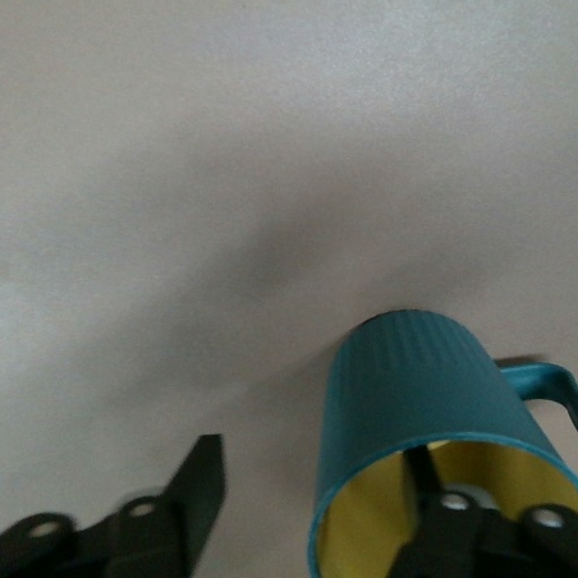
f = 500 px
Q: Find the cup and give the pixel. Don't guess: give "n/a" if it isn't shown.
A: [420, 374]
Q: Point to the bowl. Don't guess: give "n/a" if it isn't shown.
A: n/a
